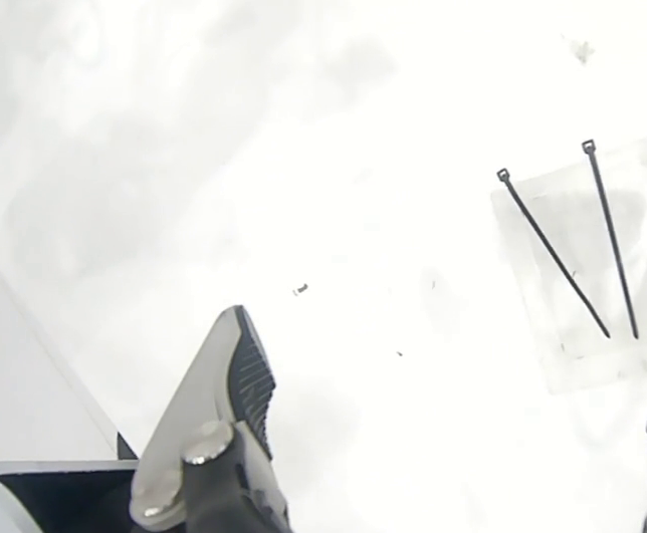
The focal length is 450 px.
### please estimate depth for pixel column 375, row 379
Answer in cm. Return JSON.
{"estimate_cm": 27.1}

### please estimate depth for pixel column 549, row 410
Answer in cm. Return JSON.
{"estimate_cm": 20.8}

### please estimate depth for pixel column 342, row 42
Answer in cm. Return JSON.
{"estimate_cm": 26.9}

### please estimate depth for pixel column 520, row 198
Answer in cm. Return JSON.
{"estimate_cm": 21.1}

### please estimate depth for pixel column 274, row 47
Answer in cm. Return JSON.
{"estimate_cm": 29.7}

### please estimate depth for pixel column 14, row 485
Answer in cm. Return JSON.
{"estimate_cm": 56.8}

